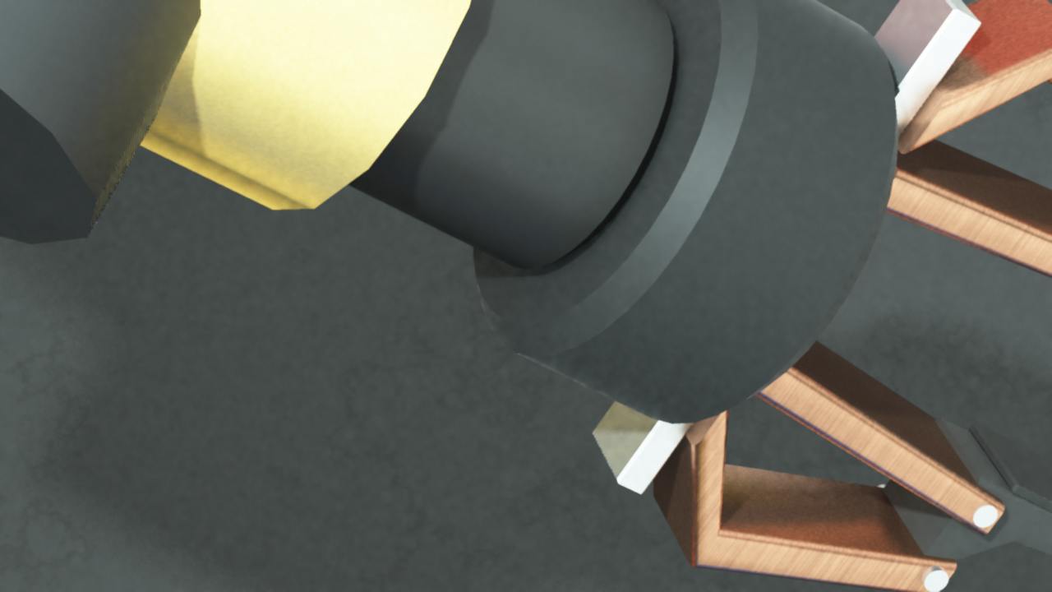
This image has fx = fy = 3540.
Which object, the surface at (x=283, y=482) or the surface at (x=1044, y=534), has more distance to the camera? Answer in JSON.
Answer: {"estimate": "surface at (x=283, y=482)"}
What's the range from the camera to the surface at (x=505, y=17), in cm? A rough figure will do. Answer in JSON.
Answer: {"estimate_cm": 55}
How far away does the surface at (x=259, y=196) sit from the point where this was shot, in cm? A rough figure will do. Answer in JSON.
Answer: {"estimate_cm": 56}
Please tell me the depth of the surface at (x=132, y=95) as seen from the camera. Use cm. A rough figure will do. Answer in JSON.
Answer: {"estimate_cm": 51}
The surface at (x=849, y=587) is how far from the camera, in cm? A rough figure will do. Answer in JSON.
Answer: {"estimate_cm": 87}
What's the length of the vector from the surface at (x=283, y=482) to the surface at (x=505, y=17), in cm? A rough figure will do. Answer in JSON.
Answer: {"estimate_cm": 34}
I need to know: is the surface at (x=710, y=535) over 80 centimeters from the camera? Answer in JSON.
Answer: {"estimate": false}
